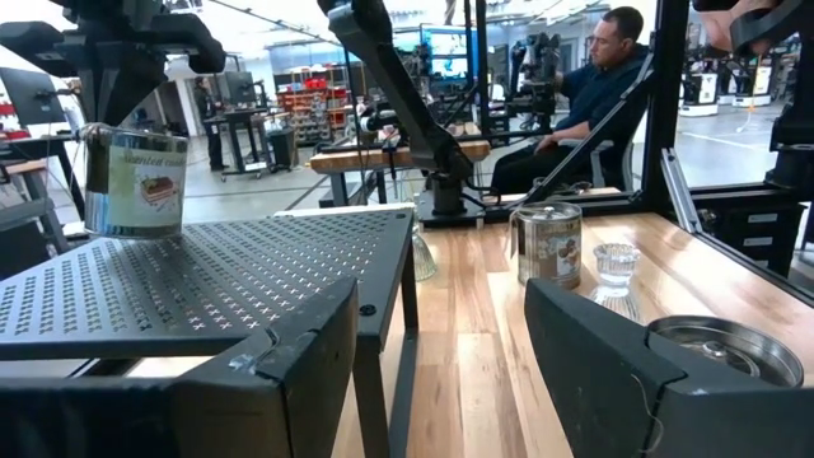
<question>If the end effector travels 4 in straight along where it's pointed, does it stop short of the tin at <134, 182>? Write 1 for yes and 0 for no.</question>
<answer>1</answer>
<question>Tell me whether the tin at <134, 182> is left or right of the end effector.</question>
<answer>left</answer>
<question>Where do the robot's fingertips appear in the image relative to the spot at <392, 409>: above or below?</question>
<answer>above</answer>
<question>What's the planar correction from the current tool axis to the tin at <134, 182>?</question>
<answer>left 9.8 in, down 0.9 in</answer>
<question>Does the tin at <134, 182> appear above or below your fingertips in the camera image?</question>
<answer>above</answer>
